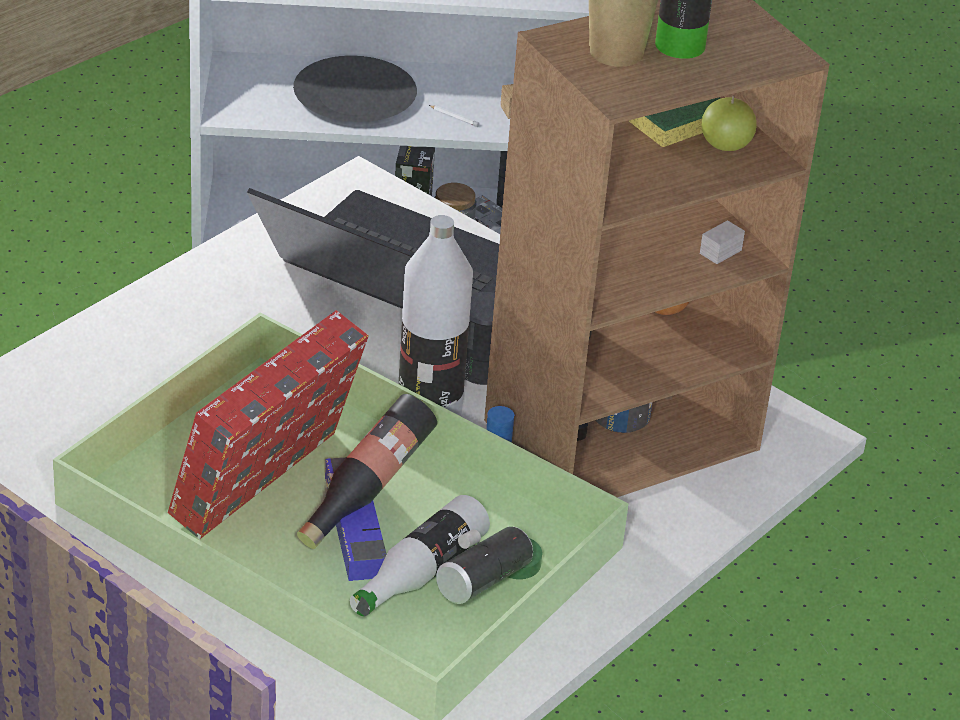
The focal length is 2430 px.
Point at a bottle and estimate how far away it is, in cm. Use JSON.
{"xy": [436, 318], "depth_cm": 312.1}
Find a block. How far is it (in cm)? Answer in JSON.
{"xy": [722, 242], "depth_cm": 304.4}
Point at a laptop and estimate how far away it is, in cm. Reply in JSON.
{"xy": [362, 251], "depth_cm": 332.7}
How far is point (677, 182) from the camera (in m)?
2.93
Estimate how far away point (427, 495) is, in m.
3.13
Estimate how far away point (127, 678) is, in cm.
248.8
